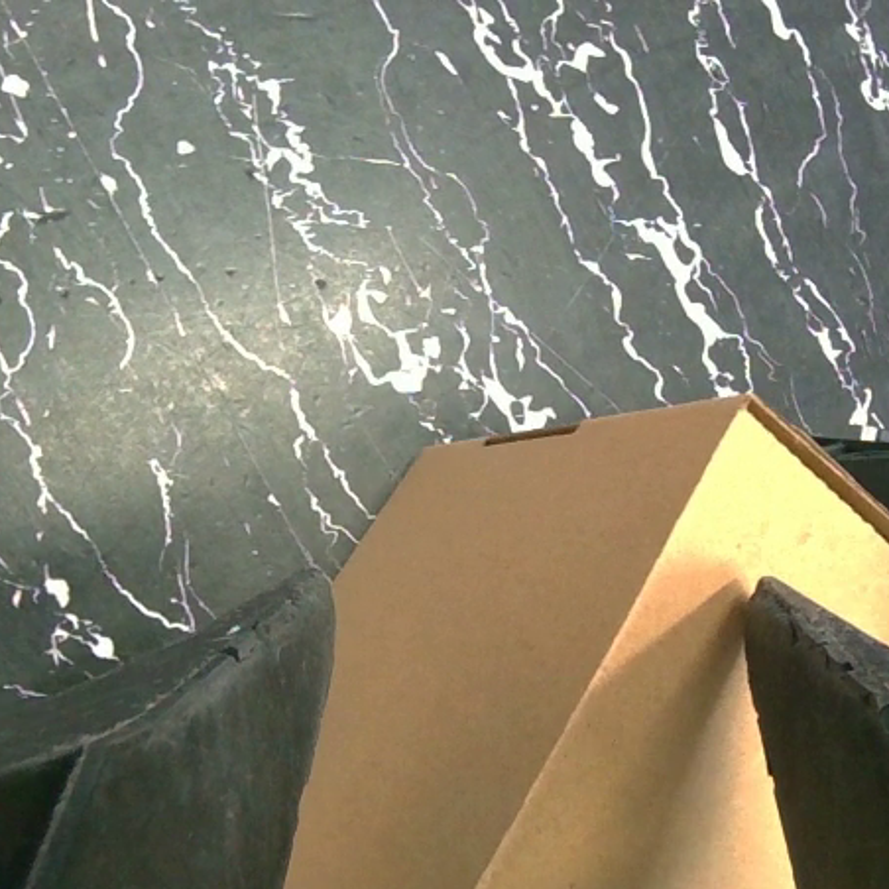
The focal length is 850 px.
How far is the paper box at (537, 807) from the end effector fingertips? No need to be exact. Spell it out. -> four centimetres
